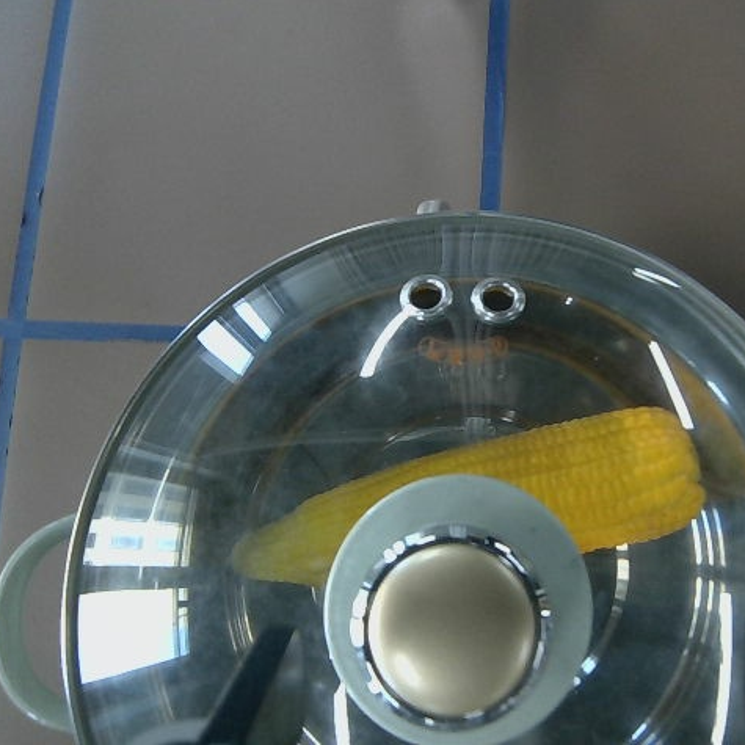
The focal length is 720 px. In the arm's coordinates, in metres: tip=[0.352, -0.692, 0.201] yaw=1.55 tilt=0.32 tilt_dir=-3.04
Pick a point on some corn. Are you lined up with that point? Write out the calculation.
Corn: pixel (618, 474)
Going straight down, the gripper lands at: (518, 636)
Error right in the image ≈ 0.039 m
Error up in the image ≈ 0.041 m
Image right, in the arm's axes = (cos(yaw), sin(yaw)) = (cos(1.55), sin(1.55)) = (0.021, 1.000)
Image up, in the arm's axes = (-sin(yaw), cos(yaw)) = (-1.000, 0.021)
Move = error right · image right + error up · image up = 0.039 · (0.021, 1.000) + 0.041 · (-1.000, 0.021) = (-0.040, 0.040) m
New position = tip + move = (0.352, -0.692) + (-0.040, 0.040) = (0.312, -0.652) m
Length of the move = √((-0.040)² + 0.040²) = 0.057 m
Lined up (within 0.02 m)? 0.057 ≥ 0.02, so no
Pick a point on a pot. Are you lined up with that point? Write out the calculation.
Pot: pixel (325, 341)
Going straight down, the gripper lands at: (518, 636)
Error right in the image ≈ -0.065 m
Error up in the image ≈ 0.090 m
Image right, in the arm's axes = (cos(yaw), sin(yaw)) = (cos(1.55), sin(1.55)) = (0.021, 1.000)
Image up, in the arm's axes = (-sin(yaw), cos(yaw)) = (-1.000, 0.021)
Move = error right · image right + error up · image up = -0.065 · (0.021, 1.000) + 0.090 · (-1.000, 0.021) = (-0.091, -0.063) m
New position = tip + move = (0.352, -0.692) + (-0.091, -0.063) = (0.261, -0.755) m
Length of the move = √((-0.091)² + (-0.063)²) = 0.111 m
Lined up (within 0.02 m)? 0.111 ≥ 0.02, so no
